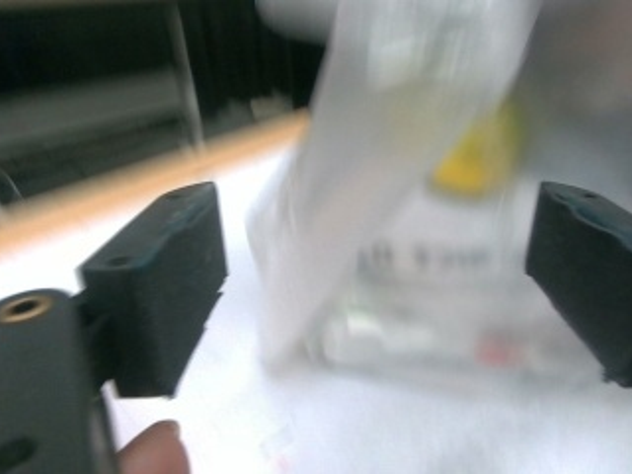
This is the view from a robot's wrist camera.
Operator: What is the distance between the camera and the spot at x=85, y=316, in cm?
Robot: I'd say 7.6 centimetres.
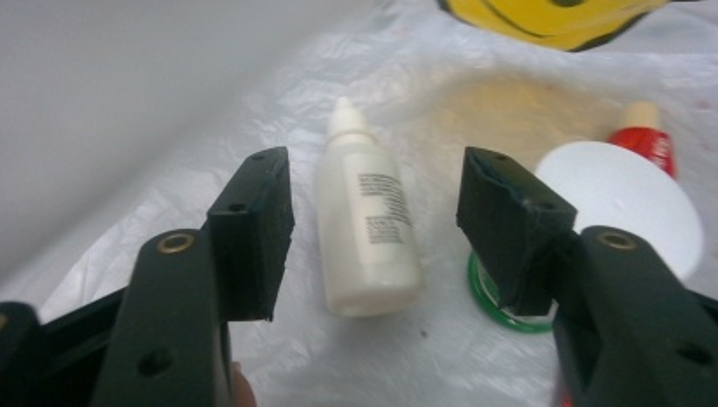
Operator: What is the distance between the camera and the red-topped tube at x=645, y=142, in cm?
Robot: I'd say 14.9 centimetres.
